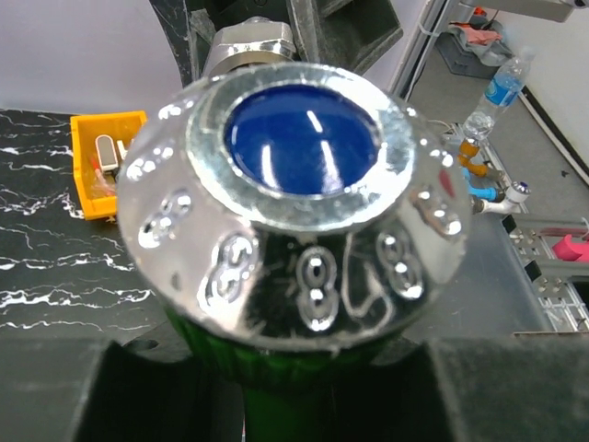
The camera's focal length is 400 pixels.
Has the spot at pixel [579, 74] got more than 6000 mm of space between it and the camera? Return a boolean. Answer: False
Need the closer of the spot at pixel [129, 92] and the spot at pixel [430, 84] to the camera. Answer: spot at pixel [129, 92]
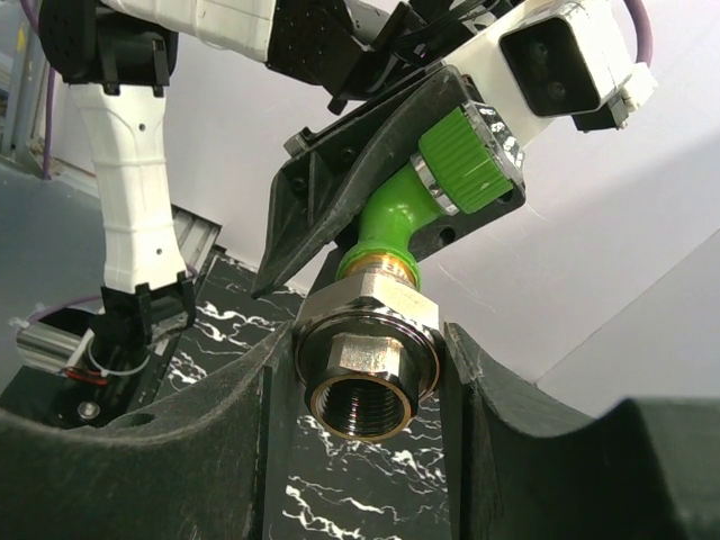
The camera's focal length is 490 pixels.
Has the spot at pixel [620, 356] got more than 2000 mm of space between it and the camera? Return a boolean. Answer: False
Need the closer of the spot at pixel [367, 187] and the spot at pixel [44, 242] to the camera. Answer: spot at pixel [367, 187]
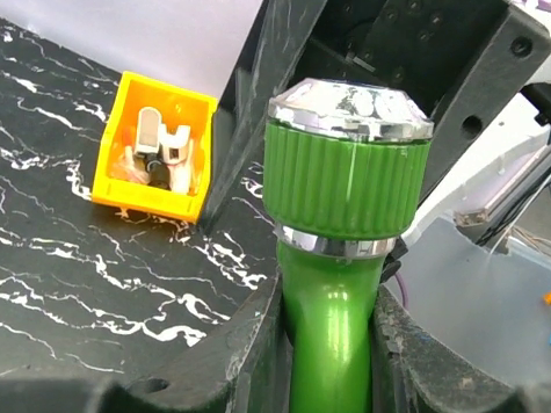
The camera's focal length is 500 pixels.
Has the spot at pixel [347, 273] got more than 200 mm of space between it and the camera? Return a boolean. Answer: False
Need the closer of the spot at pixel [314, 363] and the spot at pixel [223, 77] to the camera. Answer: spot at pixel [314, 363]
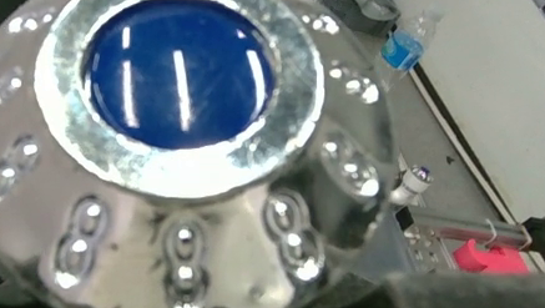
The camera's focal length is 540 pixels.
Has the spot at pixel [505, 6] got more than 2000 mm of space between it and the camera? Return a boolean. Answer: True
Need the closer of the spot at pixel [434, 187] and the spot at pixel [394, 253] to the camera. Answer: spot at pixel [394, 253]
